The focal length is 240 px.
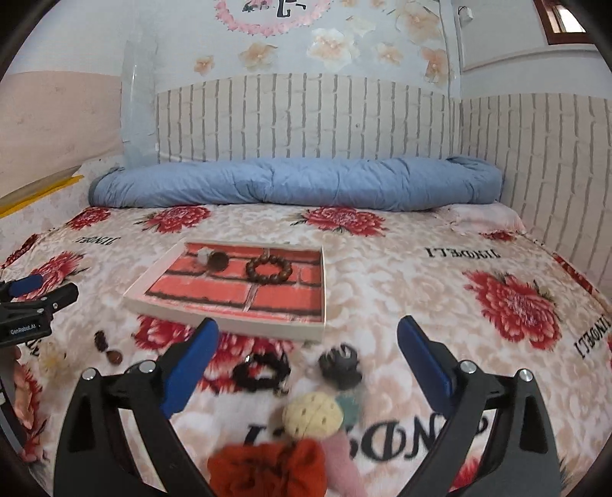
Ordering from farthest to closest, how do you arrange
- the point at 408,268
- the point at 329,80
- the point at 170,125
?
the point at 170,125 → the point at 329,80 → the point at 408,268

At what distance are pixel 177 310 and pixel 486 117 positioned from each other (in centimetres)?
145.4

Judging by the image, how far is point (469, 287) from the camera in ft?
1.348

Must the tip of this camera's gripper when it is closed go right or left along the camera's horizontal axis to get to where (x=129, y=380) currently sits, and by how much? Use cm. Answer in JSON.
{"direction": "left", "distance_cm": 6.1}

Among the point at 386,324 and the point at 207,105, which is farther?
the point at 207,105

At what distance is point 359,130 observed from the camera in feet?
3.699

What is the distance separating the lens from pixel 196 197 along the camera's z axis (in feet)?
2.771

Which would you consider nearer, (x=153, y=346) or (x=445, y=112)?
(x=153, y=346)

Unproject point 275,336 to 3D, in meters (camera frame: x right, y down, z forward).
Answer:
(-0.043, 0.116, 0.306)

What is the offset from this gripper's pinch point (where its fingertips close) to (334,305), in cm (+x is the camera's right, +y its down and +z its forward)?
(4.3, 5.3, 24.7)

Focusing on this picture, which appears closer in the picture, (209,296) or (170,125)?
(209,296)

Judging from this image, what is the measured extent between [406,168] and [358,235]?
1.497 feet

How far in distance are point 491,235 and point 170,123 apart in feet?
5.581

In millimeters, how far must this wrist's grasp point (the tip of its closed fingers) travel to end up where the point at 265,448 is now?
147

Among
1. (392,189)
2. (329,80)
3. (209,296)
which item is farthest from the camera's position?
(329,80)

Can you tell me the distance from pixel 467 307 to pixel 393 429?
0.921 ft

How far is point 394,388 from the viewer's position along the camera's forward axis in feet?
0.751

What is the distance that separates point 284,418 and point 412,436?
5.38 inches

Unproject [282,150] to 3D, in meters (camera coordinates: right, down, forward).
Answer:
(-0.133, -0.540, 1.185)

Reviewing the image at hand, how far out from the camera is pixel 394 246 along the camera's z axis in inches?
22.86

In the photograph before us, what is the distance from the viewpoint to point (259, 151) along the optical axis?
3.898ft

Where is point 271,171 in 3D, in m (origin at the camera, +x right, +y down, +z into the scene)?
(-0.136, -0.308, 0.879)

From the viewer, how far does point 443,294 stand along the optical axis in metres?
0.392

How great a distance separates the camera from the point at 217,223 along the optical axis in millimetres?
686

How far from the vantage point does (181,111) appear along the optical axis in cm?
105.4

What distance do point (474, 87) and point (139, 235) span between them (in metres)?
1.717

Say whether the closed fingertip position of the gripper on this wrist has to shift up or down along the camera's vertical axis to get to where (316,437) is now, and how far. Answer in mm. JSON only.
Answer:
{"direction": "down", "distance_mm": 126}
